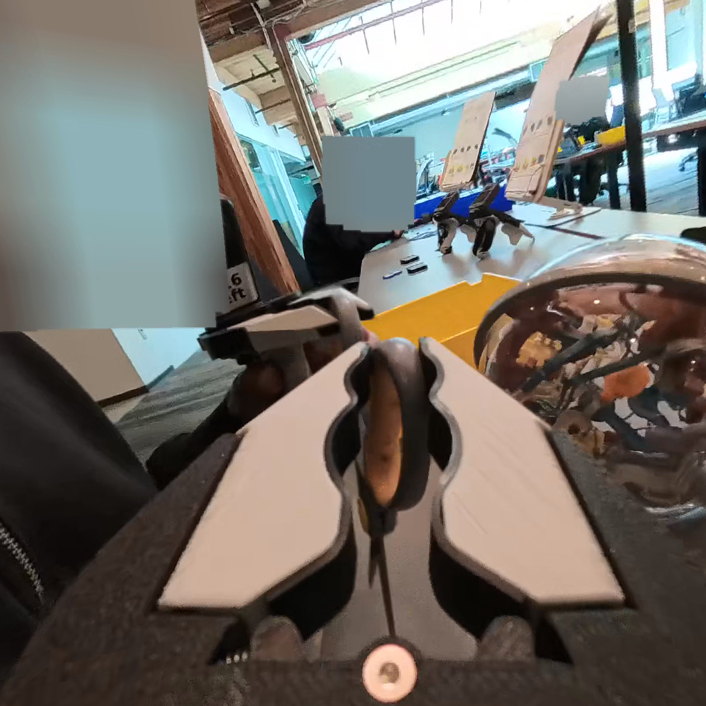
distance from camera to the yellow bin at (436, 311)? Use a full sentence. The photo places the yellow bin at (436, 311) at a depth of 70.5 cm.
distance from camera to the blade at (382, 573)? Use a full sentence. The photo places the blade at (382, 573) at a depth of 33.3 cm.
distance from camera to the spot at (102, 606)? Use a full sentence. The photo places the spot at (102, 606) at a depth of 6.5 cm.
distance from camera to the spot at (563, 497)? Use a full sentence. The photo places the spot at (563, 497) at a depth of 7.4 cm.
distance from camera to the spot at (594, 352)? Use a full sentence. The photo places the spot at (594, 352) at a depth of 25.5 cm.
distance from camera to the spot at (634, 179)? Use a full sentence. The photo places the spot at (634, 179) at a depth of 146.7 cm.
